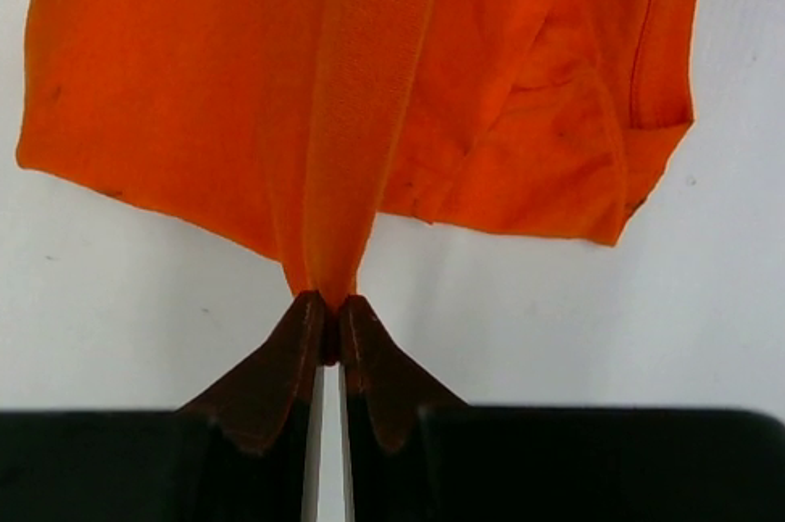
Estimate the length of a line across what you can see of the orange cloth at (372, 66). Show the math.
Real size ~ 25.3 cm
Edges: (26, 66), (687, 66)
Size in the image = 687 - 26 = 661 px
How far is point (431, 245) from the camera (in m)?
0.270
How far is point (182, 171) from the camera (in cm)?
24.9
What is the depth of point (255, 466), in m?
0.044
